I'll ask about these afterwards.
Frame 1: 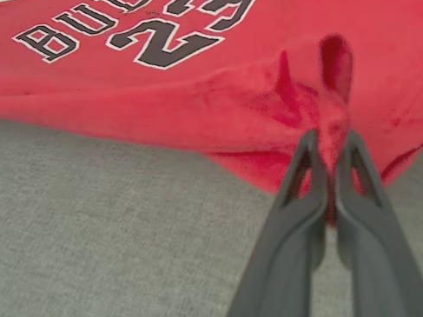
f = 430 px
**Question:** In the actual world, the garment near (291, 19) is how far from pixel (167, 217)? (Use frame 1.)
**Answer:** 4.9 in

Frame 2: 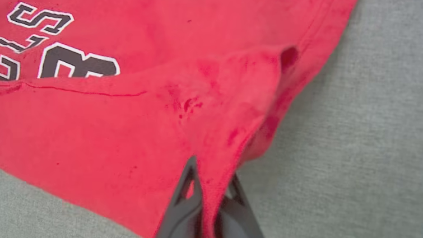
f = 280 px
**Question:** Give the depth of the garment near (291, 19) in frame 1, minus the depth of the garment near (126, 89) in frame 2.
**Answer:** 1.6 in

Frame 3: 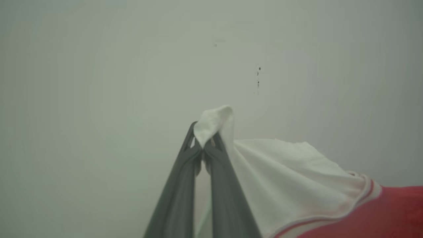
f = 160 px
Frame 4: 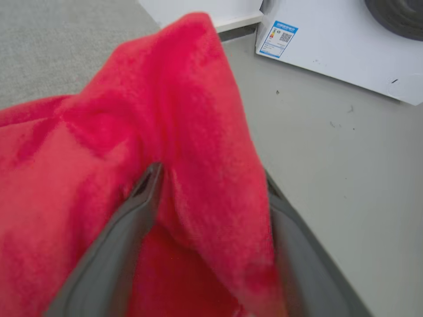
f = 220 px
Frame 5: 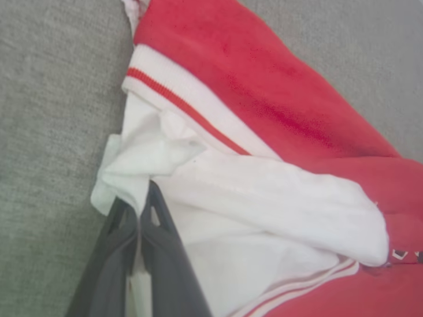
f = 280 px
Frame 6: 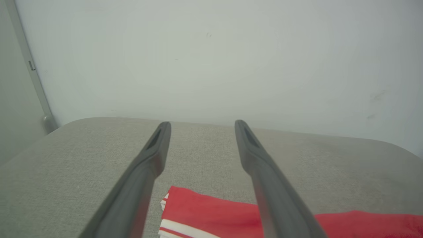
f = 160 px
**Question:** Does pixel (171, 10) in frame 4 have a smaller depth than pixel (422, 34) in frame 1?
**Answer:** no

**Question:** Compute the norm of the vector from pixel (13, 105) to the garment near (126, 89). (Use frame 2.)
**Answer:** 3.9 in

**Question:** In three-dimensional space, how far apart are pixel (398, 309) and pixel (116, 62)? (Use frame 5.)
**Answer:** 10.6 in

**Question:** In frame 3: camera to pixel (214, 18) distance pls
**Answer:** 14.1 in

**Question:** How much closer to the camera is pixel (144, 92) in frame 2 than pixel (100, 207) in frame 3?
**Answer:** 4.2 in

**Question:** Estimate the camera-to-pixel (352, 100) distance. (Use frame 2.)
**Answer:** 6.2 in

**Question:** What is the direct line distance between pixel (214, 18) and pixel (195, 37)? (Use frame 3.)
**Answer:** 3.0 in

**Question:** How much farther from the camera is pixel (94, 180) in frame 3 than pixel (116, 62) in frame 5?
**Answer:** 6.7 in

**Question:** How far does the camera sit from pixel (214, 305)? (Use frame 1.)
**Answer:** 7.0 in

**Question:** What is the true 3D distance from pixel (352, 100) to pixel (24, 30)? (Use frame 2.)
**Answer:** 10.9 in

